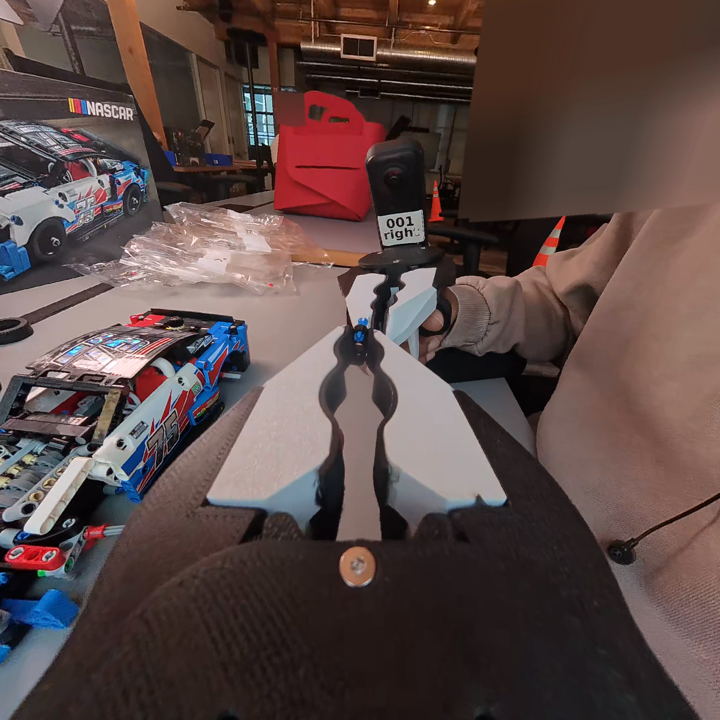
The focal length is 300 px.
The point at column 354, row 168 sits 35.0 in from the camera.
The direct distance between the point at column 708, row 310 and the point at column 354, row 168 works out to 36.1 in.
The distance from the camera to the point at column 240, row 32 is 124.4 in.
The camera is separated from the point at column 638, row 426 by 7.7 in.
Depth-wise, the point at column 47, row 253 exceeds the point at column 655, row 334 by 10.4 in.
The point at column 708, row 310 sits 6.8 in from the camera.
Along the camera's viewing axis, the point at column 455, row 340 is 12.9 in out.
The straight-line distance between the point at column 655, row 334 and the point at column 47, row 253 is 29.1 in.
